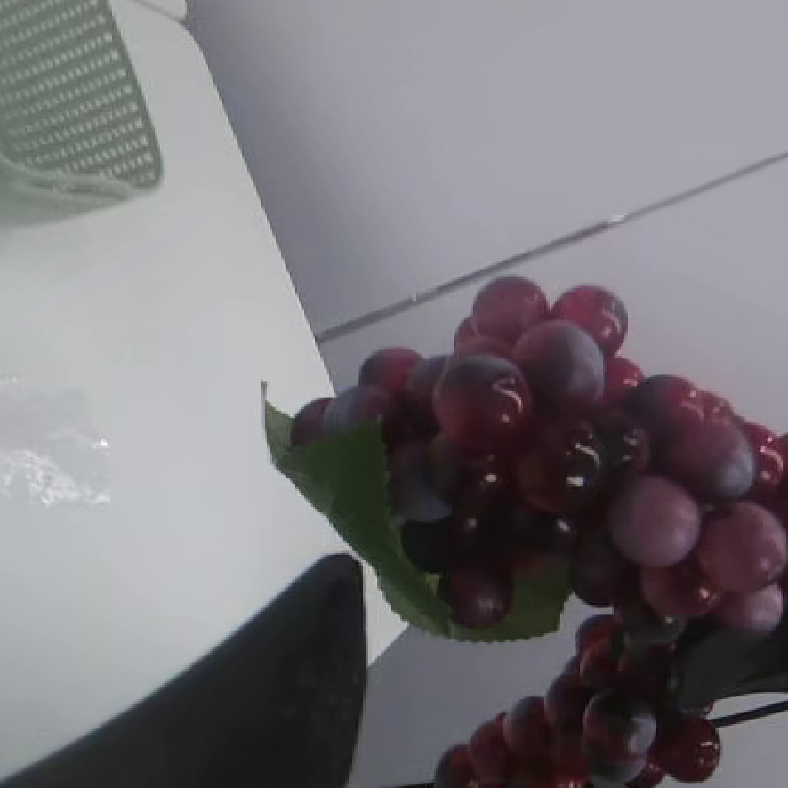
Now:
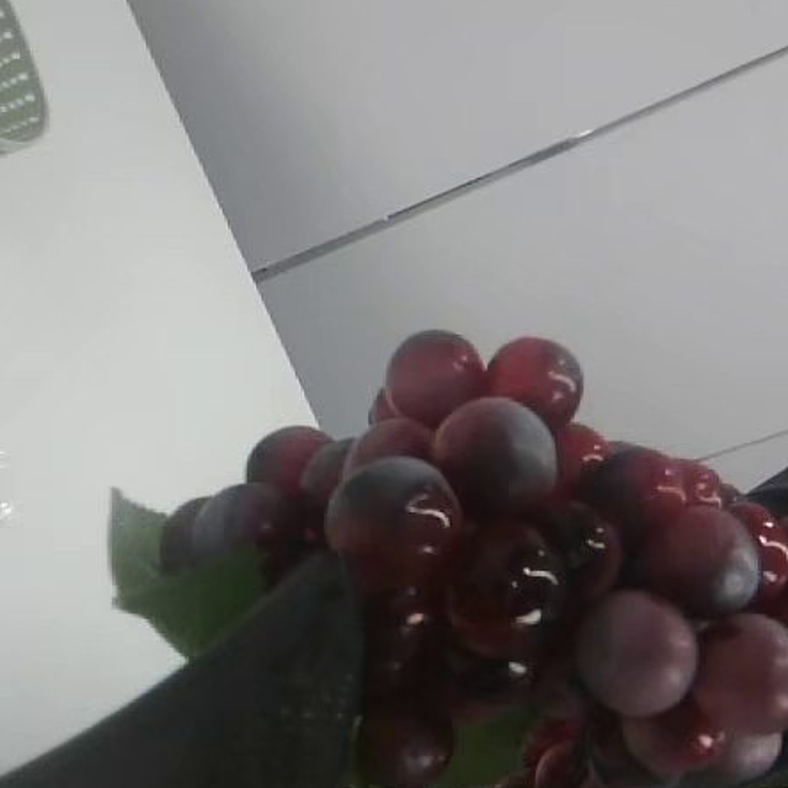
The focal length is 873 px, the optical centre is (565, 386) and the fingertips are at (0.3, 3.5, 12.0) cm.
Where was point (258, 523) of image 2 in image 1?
[374, 414]
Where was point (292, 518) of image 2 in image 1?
[398, 413]
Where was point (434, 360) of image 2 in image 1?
[512, 295]
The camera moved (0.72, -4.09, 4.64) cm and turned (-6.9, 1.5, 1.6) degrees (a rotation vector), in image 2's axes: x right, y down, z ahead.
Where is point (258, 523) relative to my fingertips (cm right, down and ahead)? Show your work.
Match in image 1: (374, 414)
Lens distortion: small
With the camera's turn undone = (374, 414) rotated by (6.9, -1.5, -1.6) degrees = (349, 314)
Shift in y = 314 − 523 = -209 px
Pixels from centre = 314 − 386 = -72 px
Depth = (focal length × move down − pixels from centre × move ahead) ÷ shift = (873 × (-4.09) − (-72) × 4.64) ÷ (-209) = (-3570.57 − (-334.08)) ÷ (-209) = -3236.49 ÷ (-209) = 15.5 cm
Right of the camera = (x − centre x) × depth ÷ focal length = (258 − 565) × 15.5 ÷ 873 = -5.5 cm
Down from the camera = (y − centre y) × depth ÷ focal length = (523 − 386) × 15.5 ÷ 873 = 2.4 cm
From the fingertips = (right, down, depth) − fingertips = (-5.5, 2.4, 15.5) − (0.3, 3.5, 12.0) = (-5.8, -1.1, 3.5) cm
Between the fingers? no
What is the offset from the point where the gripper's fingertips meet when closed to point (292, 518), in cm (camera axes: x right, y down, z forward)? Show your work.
Match in image 1: (398, 413)
Lens distortion: small
With the camera's turn undone = (398, 413) rotated by (6.9, -1.5, -1.6) degrees = (373, 313)
Shift in y = 313 − 518 = -205 px
Pixels from centre = 313 − 386 = -73 px
Depth = (focal length × move down − pixels from centre × move ahead) ÷ shift = (873 × (-4.09) − (-73) × 4.64) ÷ (-205) = (-3570.57 − (-338.72)) ÷ (-205) = -3231.85 ÷ (-205) = 15.8 cm
Right of the camera = (x − centre x) × depth ÷ focal length = (292 − 565) × 15.8 ÷ 873 = -4.9 cm
Down from the camera = (y − centre y) × depth ÷ focal length = (518 − 386) × 15.8 ÷ 873 = 2.4 cm
From the fingertips = (right, down, depth) − fingertips = (-4.9, 2.4, 15.8) − (0.3, 3.5, 12.0) = (-5.2, -1.1, 3.8) cm
Between the fingers? no
